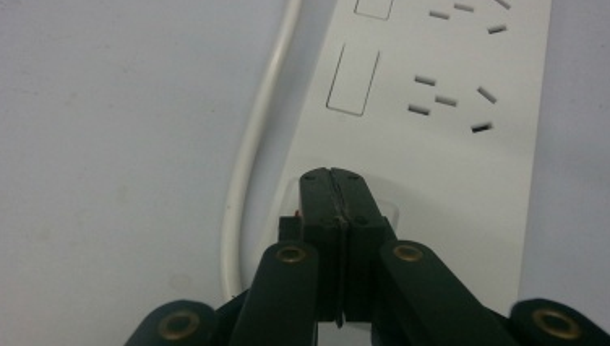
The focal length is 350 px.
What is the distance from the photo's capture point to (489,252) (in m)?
0.12

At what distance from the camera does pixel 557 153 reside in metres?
0.15

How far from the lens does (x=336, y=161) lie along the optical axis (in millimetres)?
125

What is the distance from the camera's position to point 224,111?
0.16m

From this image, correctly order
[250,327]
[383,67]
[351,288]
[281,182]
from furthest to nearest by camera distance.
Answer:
[383,67] > [281,182] > [351,288] > [250,327]

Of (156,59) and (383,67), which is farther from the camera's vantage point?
(156,59)

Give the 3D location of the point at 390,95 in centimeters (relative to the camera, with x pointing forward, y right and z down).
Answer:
(13.2, 3.2, -2.9)

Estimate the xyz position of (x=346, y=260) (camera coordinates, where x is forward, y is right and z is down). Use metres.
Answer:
(0.075, 0.009, 0.019)

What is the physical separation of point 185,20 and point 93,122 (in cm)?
6.7

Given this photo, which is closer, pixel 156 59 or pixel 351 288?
pixel 351 288

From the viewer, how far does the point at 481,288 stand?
0.370 feet

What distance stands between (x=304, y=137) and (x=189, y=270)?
0.07 m

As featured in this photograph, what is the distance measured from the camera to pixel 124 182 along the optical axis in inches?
5.85

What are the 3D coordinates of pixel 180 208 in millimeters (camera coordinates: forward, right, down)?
(145, -52, 15)

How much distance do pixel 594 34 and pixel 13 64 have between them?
28.0 centimetres

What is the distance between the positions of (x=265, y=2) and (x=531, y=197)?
0.15 meters

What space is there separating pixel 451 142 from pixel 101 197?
0.14 metres

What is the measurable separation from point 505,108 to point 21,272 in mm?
198

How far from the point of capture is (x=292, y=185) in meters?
0.11

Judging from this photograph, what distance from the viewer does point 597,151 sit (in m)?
0.15

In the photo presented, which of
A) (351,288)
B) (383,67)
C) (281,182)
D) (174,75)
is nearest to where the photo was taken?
(351,288)

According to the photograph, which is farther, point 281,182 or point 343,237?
point 281,182

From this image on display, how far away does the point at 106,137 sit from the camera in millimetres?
155
